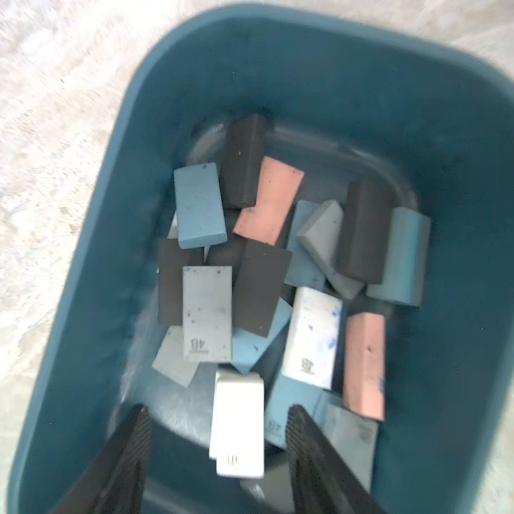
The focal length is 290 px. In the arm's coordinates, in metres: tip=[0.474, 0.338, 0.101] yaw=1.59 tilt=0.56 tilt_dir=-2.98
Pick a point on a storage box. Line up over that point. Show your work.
Storage box: pixel (494, 222)
Spot straight below the gripper: (232, 367)
Error right in the image ≈ 0.106 m
Error up in the image ≈ 0.066 m
Image right, in the arm's axes = (cos(yaw), sin(yaw)) = (cos(1.59), sin(1.59)) = (-0.019, 1.000)
Image up, in the arm's axes = (-sin(yaw), cos(yaw)) = (-1.000, -0.019)
Move = error right × image right + error up × image up = 0.106 × (-0.019, 1.000) + 0.066 × (-1.000, -0.019) = (-0.068, 0.105) m
Goal = tip + move = (0.474, 0.338) + (-0.068, 0.105) = (0.406, 0.443) m
Distance to move = √((-0.068)² + 0.105²) = 0.125 m
Already lined up (within 0.02 m)? 0.125 ≥ 0.02, so no
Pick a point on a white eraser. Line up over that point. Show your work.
White eraser: pixel (239, 427)
Spot straight below the gripper: (232, 367)
Error right in the image ≈ 0.005 m
Error up in the image ≈ -0.025 m
Image right, in the arm's axes = (cos(yaw), sin(yaw)) = (cos(1.59), sin(1.59)) = (-0.019, 1.000)
Image up, in the arm's axes = (-sin(yaw), cos(yaw)) = (-1.000, -0.019)
Move = error right × image right + error up × image up = 0.005 × (-0.019, 1.000) + (-0.025) × (-1.000, -0.019) = (0.025, 0.005) m
Goal = tip + move = (0.474, 0.338) + (0.025, 0.005) = (0.499, 0.343) m
Distance to move = √(0.025² + 0.005²) = 0.025 m
Already lined up (within 0.02 m)? 0.025 ≥ 0.02, so no
